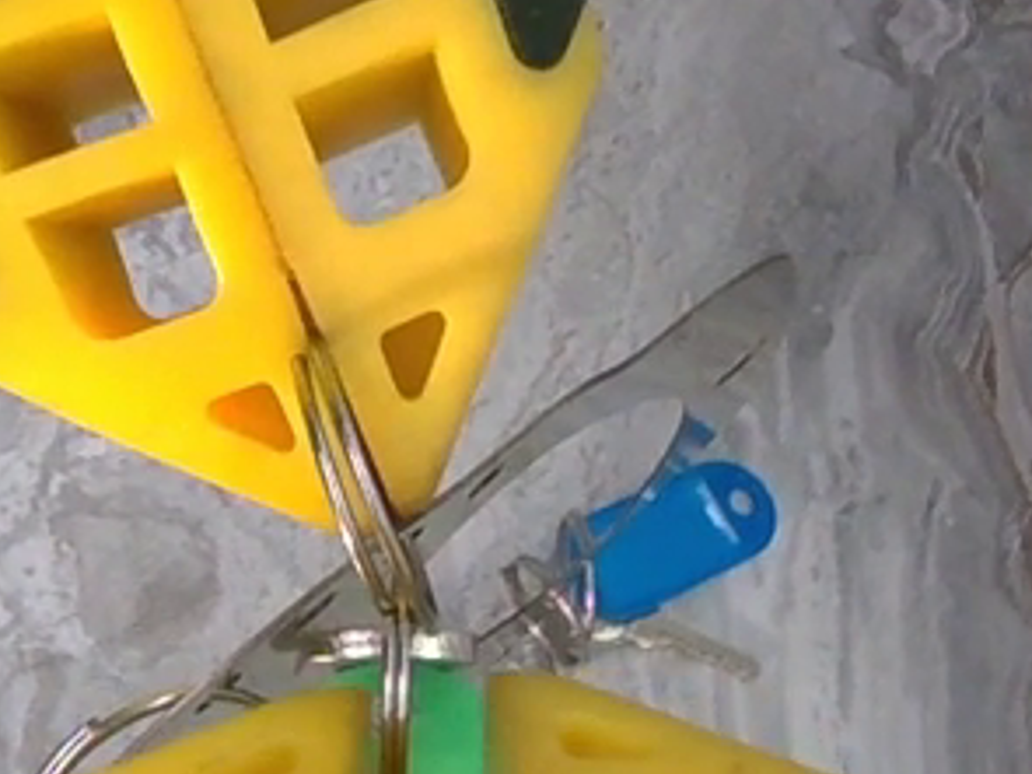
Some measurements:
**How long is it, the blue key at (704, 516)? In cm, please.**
3.8

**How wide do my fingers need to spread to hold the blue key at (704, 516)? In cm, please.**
2.1

